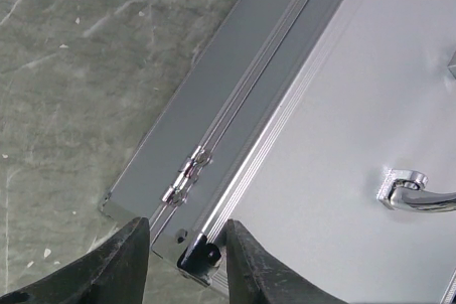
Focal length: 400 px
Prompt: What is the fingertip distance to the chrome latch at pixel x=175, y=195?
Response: Something like 2.8 cm.

